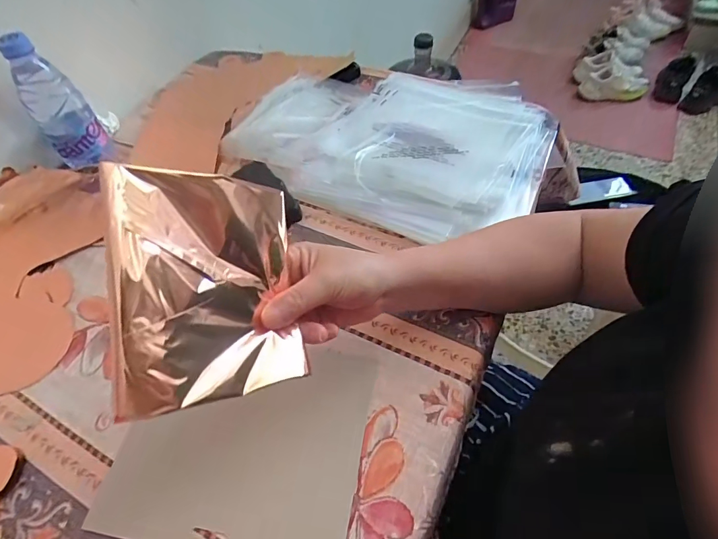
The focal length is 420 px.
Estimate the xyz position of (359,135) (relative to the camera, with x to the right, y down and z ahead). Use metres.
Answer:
(0.000, -0.173, 0.538)

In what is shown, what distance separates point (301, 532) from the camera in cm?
29.4

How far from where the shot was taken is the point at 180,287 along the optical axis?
0.780 ft

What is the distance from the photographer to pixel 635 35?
6.040ft

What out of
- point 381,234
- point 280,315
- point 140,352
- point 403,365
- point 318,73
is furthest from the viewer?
point 318,73

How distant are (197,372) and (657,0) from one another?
2430 millimetres

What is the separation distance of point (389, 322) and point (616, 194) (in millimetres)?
636

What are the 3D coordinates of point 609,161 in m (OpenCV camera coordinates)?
(0.900, -0.388, 1.495)

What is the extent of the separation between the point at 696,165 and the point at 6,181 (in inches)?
73.28

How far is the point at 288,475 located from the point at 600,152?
1.681 m

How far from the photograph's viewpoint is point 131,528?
1.006 feet

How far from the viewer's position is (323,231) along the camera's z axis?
18.23 inches

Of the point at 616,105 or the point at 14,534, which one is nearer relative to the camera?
the point at 14,534

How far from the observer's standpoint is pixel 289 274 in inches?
12.21

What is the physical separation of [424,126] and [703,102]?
1.685 metres

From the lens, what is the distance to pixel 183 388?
23.1 centimetres

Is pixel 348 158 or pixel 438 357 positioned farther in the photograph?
pixel 348 158

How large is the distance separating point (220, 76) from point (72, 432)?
571 mm

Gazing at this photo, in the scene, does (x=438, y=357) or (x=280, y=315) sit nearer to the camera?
(x=280, y=315)

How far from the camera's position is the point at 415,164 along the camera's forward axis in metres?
0.485

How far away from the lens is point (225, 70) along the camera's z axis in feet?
2.271

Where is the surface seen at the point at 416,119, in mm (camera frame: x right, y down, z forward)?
(76, -198, 551)

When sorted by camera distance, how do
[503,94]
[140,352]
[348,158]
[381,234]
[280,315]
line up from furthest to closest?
[503,94] → [348,158] → [381,234] → [280,315] → [140,352]
